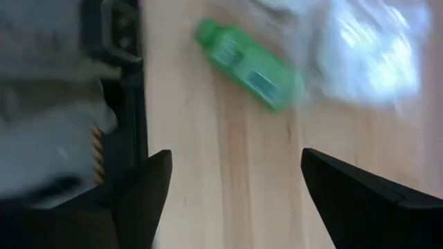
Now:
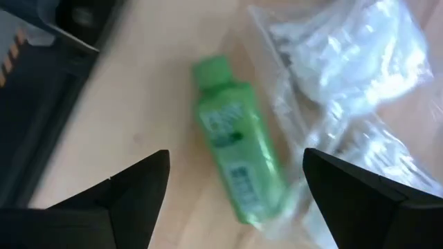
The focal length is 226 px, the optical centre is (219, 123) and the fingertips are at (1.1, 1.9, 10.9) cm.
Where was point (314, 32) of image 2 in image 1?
out of view
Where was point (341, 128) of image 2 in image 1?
[308, 15]
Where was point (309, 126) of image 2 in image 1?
[284, 25]
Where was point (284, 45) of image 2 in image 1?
out of view
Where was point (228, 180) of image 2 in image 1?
[250, 87]
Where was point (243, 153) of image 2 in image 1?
[248, 63]
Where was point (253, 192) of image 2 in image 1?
[268, 82]
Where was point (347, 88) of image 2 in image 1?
out of view
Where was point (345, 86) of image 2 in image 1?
out of view
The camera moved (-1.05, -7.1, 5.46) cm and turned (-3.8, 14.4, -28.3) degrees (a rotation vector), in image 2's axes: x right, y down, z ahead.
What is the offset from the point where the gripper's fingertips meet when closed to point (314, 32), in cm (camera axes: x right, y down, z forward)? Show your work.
Match in image 1: out of view, so can't triangulate
Estimated depth ≈ 13.3 cm
Right of the camera = (x - centre x) * depth / focal length = (314 - 219) * 13.3 / 226 = 5.6 cm
Down from the camera = (y - centre y) * depth / focal length = (32 - 123) * 13.3 / 226 = -5.4 cm
Offset = (right, down, depth) - fingertips = (5.6, -5.4, 13.3) - (1.1, 1.9, 10.9) = (4.5, -7.3, 2.4) cm
Between the fingers? no
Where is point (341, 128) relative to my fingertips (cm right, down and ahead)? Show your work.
Match in image 1: (308, 15)
Lens distortion: small
Without the rotation = (308, 15) rotated by (3.8, -14.4, 28.3) degrees = (291, 46)
Disparity in y = 46 - 128 = -82 px
Pixels from centre = 46 - 123 = -77 px
Depth = (focal length * move down - pixels from centre * move ahead) / disparity = (226 * (-7.1) - (-77) * 5.46) / (-82) = (-1604.6 - (-420.42)) / (-82) = -1184.18 / (-82) = 14.4 cm
Right of the camera = (x - centre x) * depth / focal length = (341 - 219) * 14.4 / 226 = 7.8 cm
Down from the camera = (y - centre y) * depth / focal length = (128 - 123) * 14.4 / 226 = 0.3 cm
Offset = (right, down, depth) - fingertips = (7.8, 0.3, 14.4) - (1.1, 1.9, 10.9) = (6.7, -1.6, 3.5) cm
Between the fingers? no
